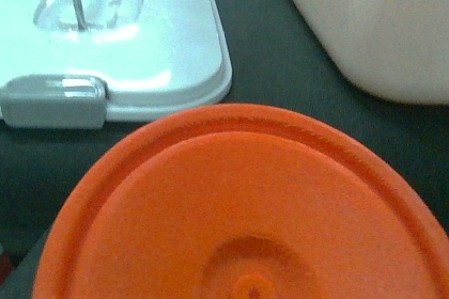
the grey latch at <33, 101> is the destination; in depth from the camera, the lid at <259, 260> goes farther
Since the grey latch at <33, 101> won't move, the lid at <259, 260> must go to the left in the image to meet it.
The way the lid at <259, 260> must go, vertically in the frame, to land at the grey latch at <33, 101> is up.
